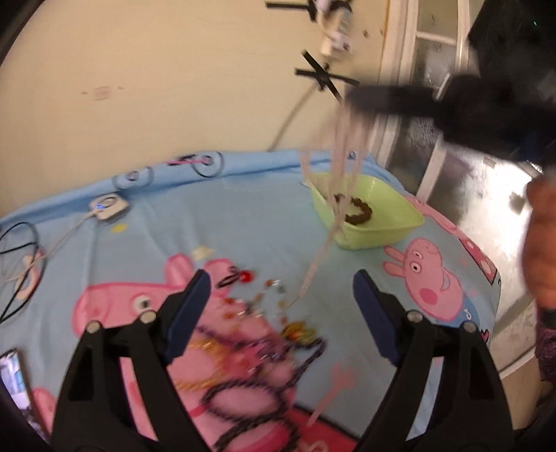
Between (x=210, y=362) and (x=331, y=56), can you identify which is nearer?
(x=210, y=362)

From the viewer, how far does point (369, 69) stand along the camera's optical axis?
506 millimetres

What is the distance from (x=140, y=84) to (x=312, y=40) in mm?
392

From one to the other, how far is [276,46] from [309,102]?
17.2cm

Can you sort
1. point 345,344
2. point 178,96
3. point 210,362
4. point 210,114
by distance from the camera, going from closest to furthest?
point 210,362 → point 345,344 → point 178,96 → point 210,114

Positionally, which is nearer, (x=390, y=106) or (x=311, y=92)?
(x=390, y=106)

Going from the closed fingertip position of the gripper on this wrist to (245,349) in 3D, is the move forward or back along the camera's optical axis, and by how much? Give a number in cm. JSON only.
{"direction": "forward", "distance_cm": 3.7}

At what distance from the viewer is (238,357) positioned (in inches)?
6.29

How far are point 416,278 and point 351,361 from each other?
172mm

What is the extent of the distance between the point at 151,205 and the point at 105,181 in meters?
0.118

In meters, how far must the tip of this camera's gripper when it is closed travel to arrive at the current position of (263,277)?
0.116

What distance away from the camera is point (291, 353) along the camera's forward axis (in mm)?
170

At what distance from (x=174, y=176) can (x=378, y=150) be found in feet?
2.133

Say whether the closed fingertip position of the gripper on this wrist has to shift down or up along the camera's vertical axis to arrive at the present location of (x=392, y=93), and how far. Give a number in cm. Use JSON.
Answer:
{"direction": "up", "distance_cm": 8.7}

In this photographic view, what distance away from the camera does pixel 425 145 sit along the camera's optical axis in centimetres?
53.5

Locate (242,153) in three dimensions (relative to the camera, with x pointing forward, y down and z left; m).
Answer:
(0.454, -0.150, 0.085)

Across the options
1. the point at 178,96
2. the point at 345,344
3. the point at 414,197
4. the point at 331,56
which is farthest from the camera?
the point at 414,197

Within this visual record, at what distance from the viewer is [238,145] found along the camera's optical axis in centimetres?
45.1

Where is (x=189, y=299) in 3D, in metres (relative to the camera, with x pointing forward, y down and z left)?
(0.083, 0.034, 0.039)

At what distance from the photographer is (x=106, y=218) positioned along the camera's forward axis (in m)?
0.263

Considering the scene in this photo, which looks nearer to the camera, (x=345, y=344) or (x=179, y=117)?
(x=345, y=344)

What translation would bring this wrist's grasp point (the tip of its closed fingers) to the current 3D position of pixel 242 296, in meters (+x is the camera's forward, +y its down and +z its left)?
(0.084, 0.046, 0.039)

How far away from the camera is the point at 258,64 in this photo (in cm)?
36.1

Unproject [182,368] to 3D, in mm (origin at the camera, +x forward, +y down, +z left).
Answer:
(140, 128, 85)

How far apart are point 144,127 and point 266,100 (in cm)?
26.4

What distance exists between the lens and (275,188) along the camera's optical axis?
422 millimetres

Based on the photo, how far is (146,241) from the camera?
253mm
